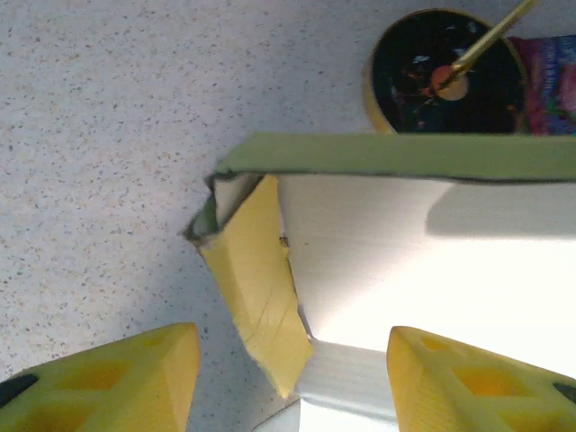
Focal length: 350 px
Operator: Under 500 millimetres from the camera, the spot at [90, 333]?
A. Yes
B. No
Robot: A.
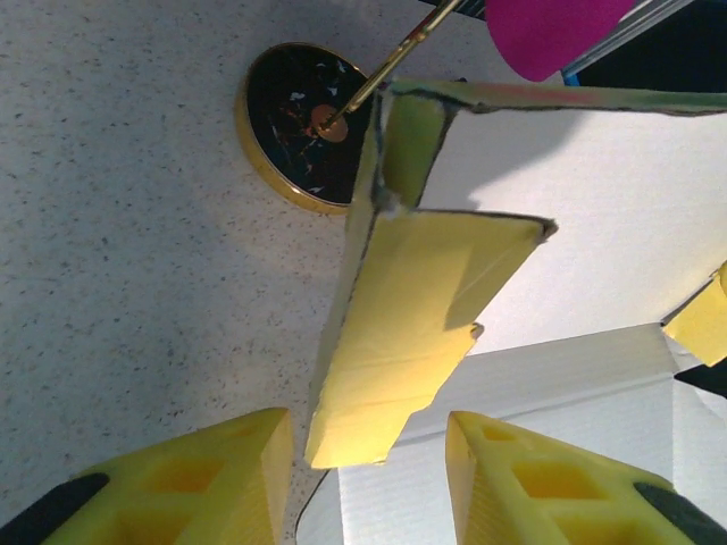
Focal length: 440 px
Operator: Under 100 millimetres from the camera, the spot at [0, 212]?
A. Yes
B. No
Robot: B.
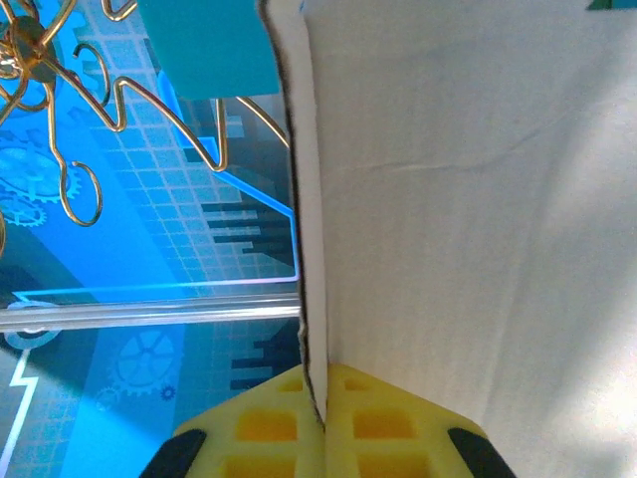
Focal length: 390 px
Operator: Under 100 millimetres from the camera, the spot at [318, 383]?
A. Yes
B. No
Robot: A.
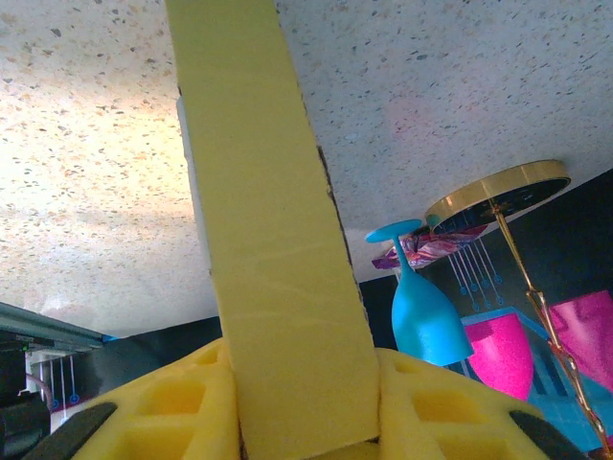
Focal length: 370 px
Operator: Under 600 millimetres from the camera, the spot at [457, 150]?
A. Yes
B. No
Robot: A.
